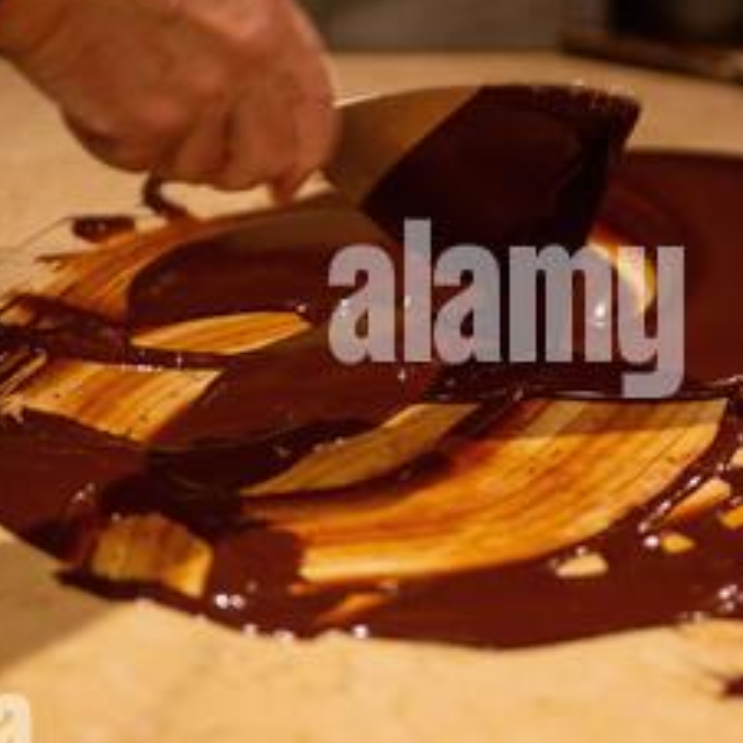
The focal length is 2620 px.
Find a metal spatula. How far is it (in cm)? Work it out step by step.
Position in the image: (484, 159)
Edge pixels: (327, 169), (623, 146)
Size in the image = √((623 − 327)² + (169 − 146)²) = 297 px
Physical size ≈ 12.5 cm
Distance = focal length × physical size / size in the image = 2620 × 12.5 / 297 = 110.3 cm
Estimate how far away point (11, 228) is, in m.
1.24
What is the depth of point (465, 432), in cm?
103.1
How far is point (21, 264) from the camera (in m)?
1.19
